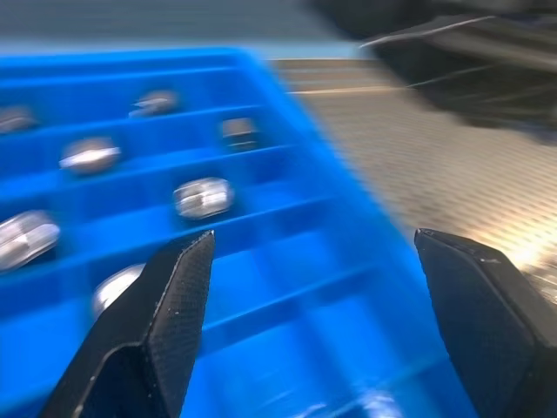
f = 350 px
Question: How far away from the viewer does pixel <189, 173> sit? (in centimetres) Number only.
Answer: 22.4

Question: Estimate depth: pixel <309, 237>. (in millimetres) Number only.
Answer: 223

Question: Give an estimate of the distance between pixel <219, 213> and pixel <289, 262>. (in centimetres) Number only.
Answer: 5.3

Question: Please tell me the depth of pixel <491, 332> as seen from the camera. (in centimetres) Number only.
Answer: 6.7

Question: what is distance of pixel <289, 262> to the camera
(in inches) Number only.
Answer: 8.2

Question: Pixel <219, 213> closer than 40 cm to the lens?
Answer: yes

